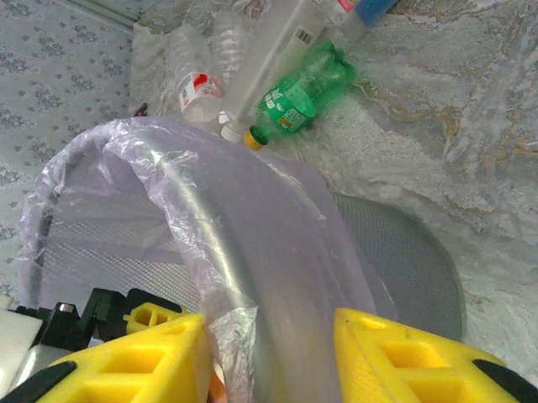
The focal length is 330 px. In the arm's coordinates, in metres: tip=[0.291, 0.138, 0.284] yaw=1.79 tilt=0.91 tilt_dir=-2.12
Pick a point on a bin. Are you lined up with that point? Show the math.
Bin: pixel (211, 218)
Going straight down, the gripper lands at: (273, 325)
Offset right in the picture ≈ -0.011 m
Offset up in the picture ≈ 0.031 m
Picture right, in the arm's axes = (cos(yaw), sin(yaw)) = (cos(1.79), sin(1.79)) = (-0.217, 0.976)
Picture up, in the arm's axes = (-sin(yaw), cos(yaw)) = (-0.976, -0.217)
Move = offset right · picture right + offset up · picture up = -0.011 · (-0.217, 0.976) + 0.031 · (-0.976, -0.217) = (-0.028, -0.017) m
New position = tip + move = (0.291, 0.138) + (-0.028, -0.017) = (0.263, 0.121) m
Length of the move = √((-0.028)² + (-0.017)²) = 0.033 m
Lined up (within 0.02 m)? 0.033 ≥ 0.02, so no
